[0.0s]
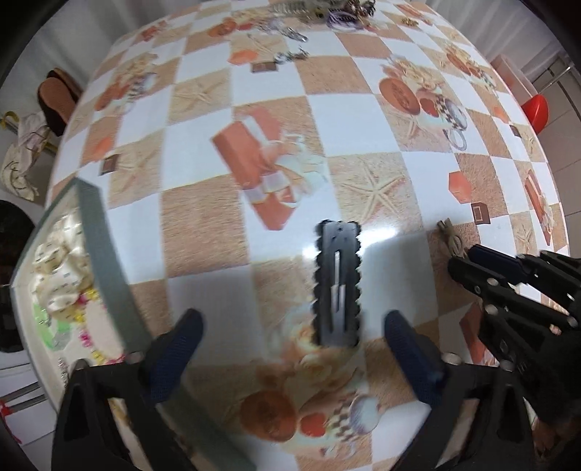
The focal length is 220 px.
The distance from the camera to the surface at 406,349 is 79 mm.
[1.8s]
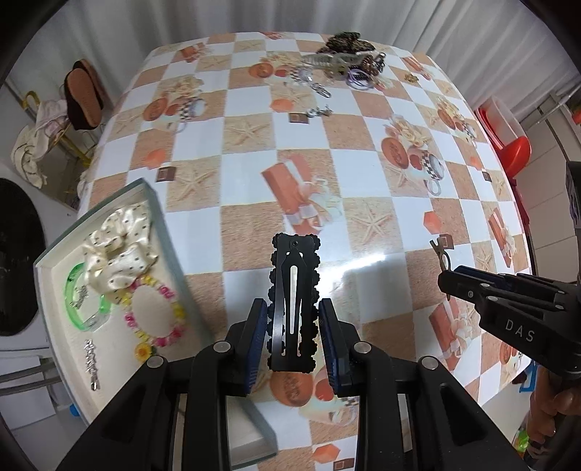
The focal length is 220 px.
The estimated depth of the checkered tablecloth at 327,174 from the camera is 238 mm.
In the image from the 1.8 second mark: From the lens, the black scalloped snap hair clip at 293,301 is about 120 mm away.
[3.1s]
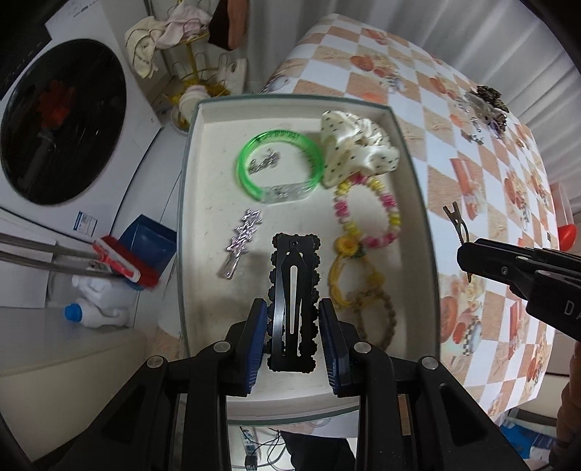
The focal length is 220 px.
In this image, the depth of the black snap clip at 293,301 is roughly 122 mm.
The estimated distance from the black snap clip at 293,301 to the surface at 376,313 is 103 mm.
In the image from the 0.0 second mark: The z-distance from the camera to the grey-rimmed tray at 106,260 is 125 mm.
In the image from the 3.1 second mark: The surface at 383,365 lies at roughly 65 mm from the camera.
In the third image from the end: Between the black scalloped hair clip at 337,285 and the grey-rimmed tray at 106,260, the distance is 169 mm.
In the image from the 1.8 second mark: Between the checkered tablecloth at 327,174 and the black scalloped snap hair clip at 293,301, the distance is 166 mm.
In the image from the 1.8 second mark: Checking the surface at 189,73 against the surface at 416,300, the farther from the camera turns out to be the surface at 189,73.
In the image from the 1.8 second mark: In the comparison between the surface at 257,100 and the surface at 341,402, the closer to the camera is the surface at 341,402.
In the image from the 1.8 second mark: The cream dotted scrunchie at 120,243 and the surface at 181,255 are 66 mm apart.
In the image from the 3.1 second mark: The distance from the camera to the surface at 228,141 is 204 mm.
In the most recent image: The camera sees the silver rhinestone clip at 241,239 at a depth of 184 mm.
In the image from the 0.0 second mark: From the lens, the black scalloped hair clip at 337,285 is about 137 mm away.
